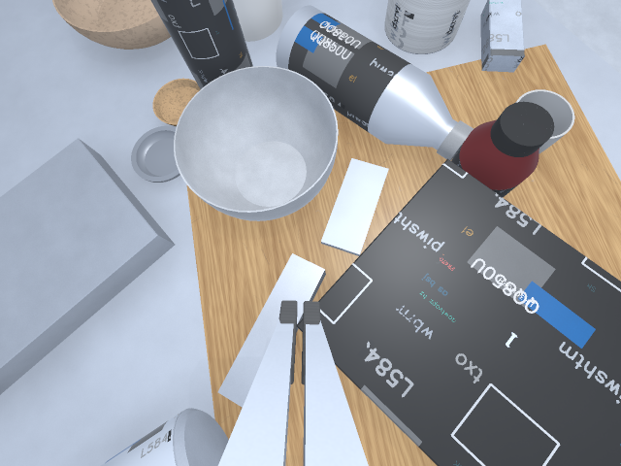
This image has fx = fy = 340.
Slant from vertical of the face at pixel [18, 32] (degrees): 90
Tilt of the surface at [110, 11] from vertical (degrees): 90
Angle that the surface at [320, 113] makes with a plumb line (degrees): 12
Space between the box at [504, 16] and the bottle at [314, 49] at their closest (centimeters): 7.5
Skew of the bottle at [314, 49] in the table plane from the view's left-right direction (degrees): 41
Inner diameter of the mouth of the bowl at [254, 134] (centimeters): 12.2
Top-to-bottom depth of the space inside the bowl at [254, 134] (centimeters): 6.4
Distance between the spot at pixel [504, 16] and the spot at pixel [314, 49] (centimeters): 19.3
